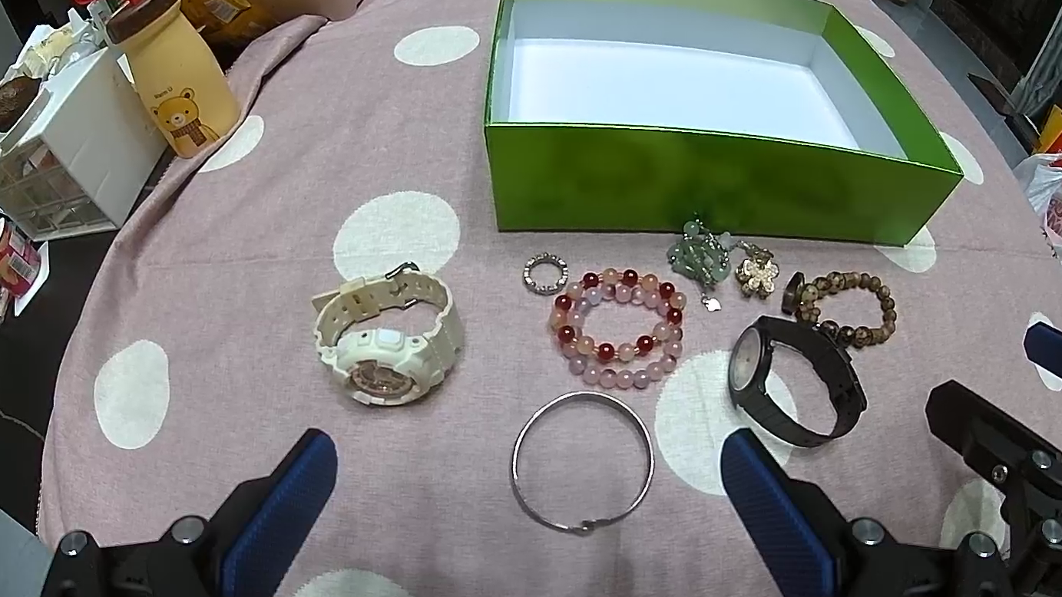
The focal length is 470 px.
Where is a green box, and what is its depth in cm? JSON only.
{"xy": [605, 57], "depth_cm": 33.2}
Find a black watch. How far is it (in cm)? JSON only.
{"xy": [755, 348], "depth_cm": 19.1}
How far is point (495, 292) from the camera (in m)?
0.23
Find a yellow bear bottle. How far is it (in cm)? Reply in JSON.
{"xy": [183, 89], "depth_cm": 25.6}
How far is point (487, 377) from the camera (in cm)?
21.1
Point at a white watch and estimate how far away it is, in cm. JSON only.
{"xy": [379, 366], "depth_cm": 17.7}
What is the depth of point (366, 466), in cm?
19.1
